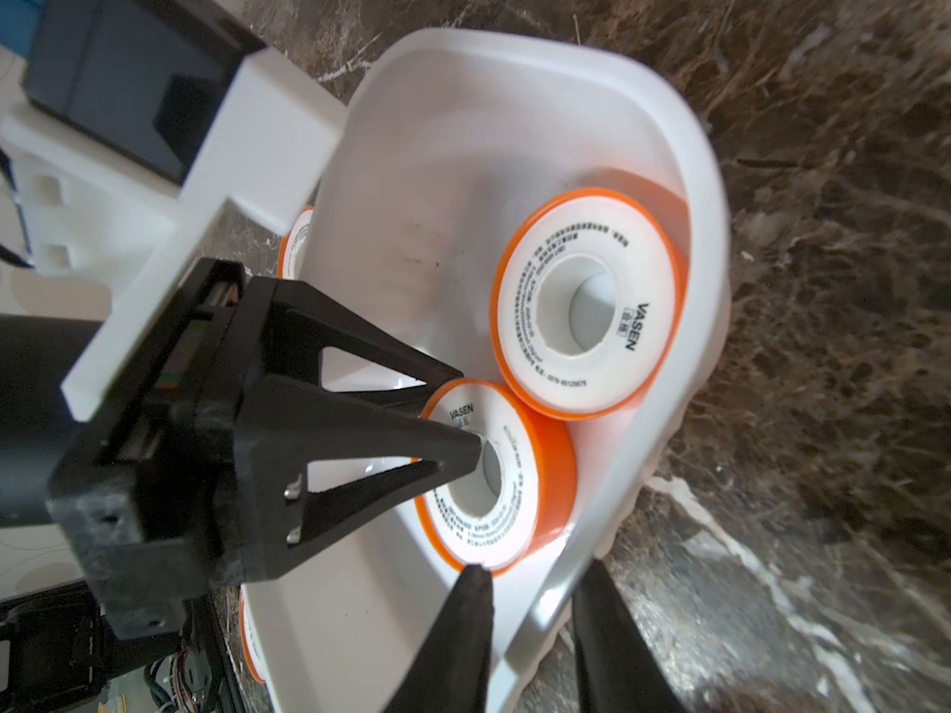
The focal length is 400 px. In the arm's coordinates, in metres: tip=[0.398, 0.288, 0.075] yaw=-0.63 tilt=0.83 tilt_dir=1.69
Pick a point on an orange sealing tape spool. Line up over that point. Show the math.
Orange sealing tape spool: pixel (586, 300)
Where the gripper would land: (636, 521)
Gap right in the image ≈ -0.011 m
Gap up in the image ≈ 0.075 m
Image right, in the arm's axes = (cos(yaw), sin(yaw)) = (cos(-0.63), sin(-0.63)) = (0.808, -0.589)
Image up, in the arm's axes = (-sin(yaw), cos(yaw)) = (0.589, 0.808)
Move = gap right × image right + gap up × image up = -0.011 × (0.808, -0.589) + 0.075 × (0.589, 0.808) = (0.035, 0.067) m
Goal = tip + move = (0.398, 0.288) + (0.035, 0.067) = (0.433, 0.355) m
Distance to move = √(0.035² + 0.067²) = 0.076 m
Lined up before the move (within 0.02 m)? 0.076 ≥ 0.02, so no
